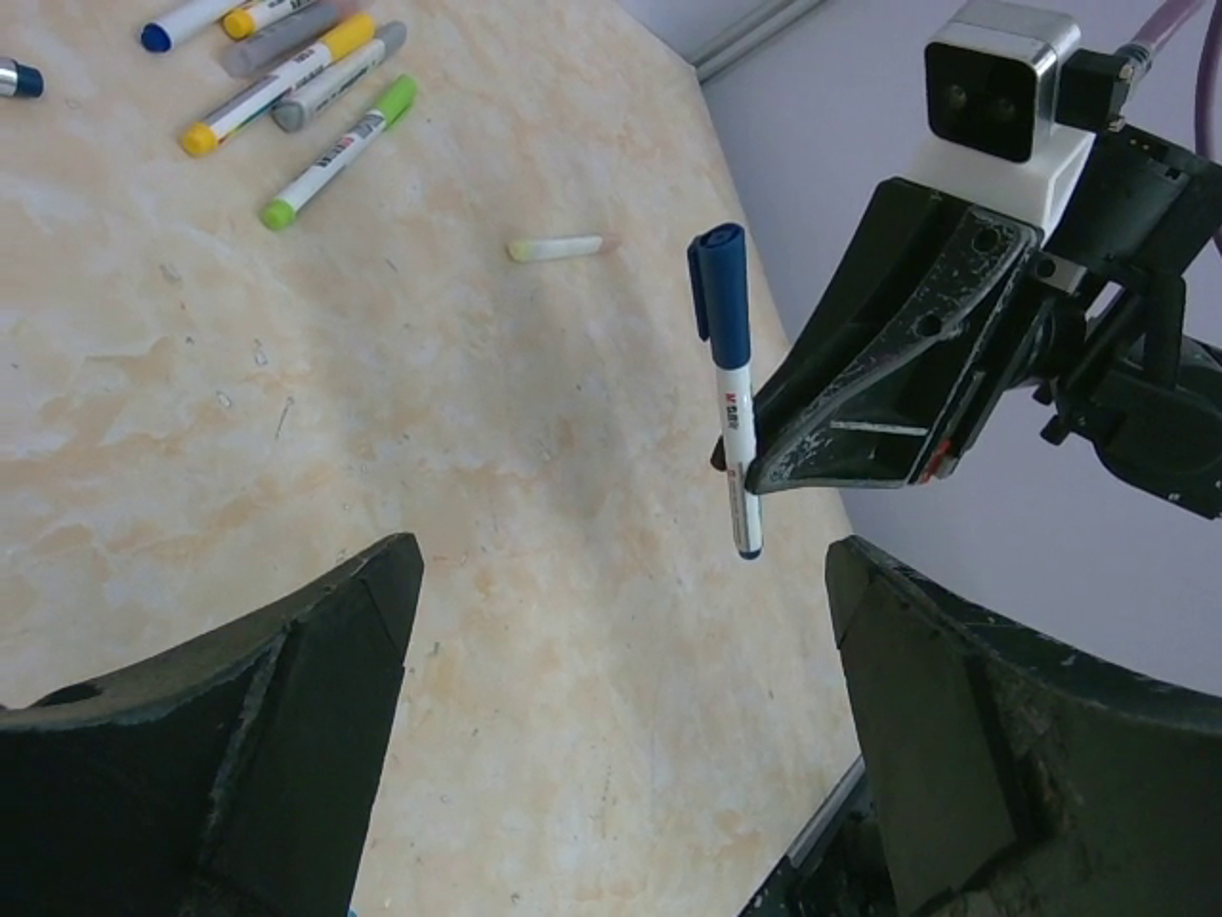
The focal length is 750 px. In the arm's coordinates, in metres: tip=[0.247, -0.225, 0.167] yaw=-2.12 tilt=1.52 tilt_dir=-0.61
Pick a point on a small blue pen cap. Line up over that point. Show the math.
Small blue pen cap: pixel (718, 253)
Spot straight below the gripper: (242, 703)
Gap right in the image ≈ 0.003 m
Gap up in the image ≈ 0.076 m
Image right, in the arm's axes = (cos(yaw), sin(yaw)) = (cos(-2.12), sin(-2.12)) = (-0.522, -0.853)
Image up, in the arm's axes = (-sin(yaw), cos(yaw)) = (0.853, -0.522)
Move = gap right * image right + gap up * image up = 0.003 * (-0.522, -0.853) + 0.076 * (0.853, -0.522) = (0.063, -0.042) m
Target = tip + move = (0.247, -0.225) + (0.063, -0.042) = (0.310, -0.267) m
Length of the move = sqrt(0.063^2 + (-0.042)^2) = 0.076 m
Lined up to begin with (within 0.02 m)? 0.076 >= 0.02, so no
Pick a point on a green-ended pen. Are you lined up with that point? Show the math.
Green-ended pen: pixel (396, 100)
Spot straight below the gripper: (242, 703)
Gap right in the image ≈ -0.027 m, ignoring height (the point only appears right of the landing spot because of the viewpoint)
Gap up in the image ≈ 0.289 m
Image right, in the arm's axes = (cos(yaw), sin(yaw)) = (cos(-2.12), sin(-2.12)) = (-0.522, -0.853)
Image up, in the arm's axes = (-sin(yaw), cos(yaw)) = (0.853, -0.522)
Move = gap right * image right + gap up * image up = -0.027 * (-0.522, -0.853) + 0.289 * (0.853, -0.522) = (0.261, -0.128) m
Target = tip + move = (0.247, -0.225) + (0.261, -0.128) = (0.508, -0.353) m
Length of the move = sqrt(0.261^2 + (-0.128)^2) = 0.291 m
Lined up (within 0.02 m)? 0.291 >= 0.02, so no
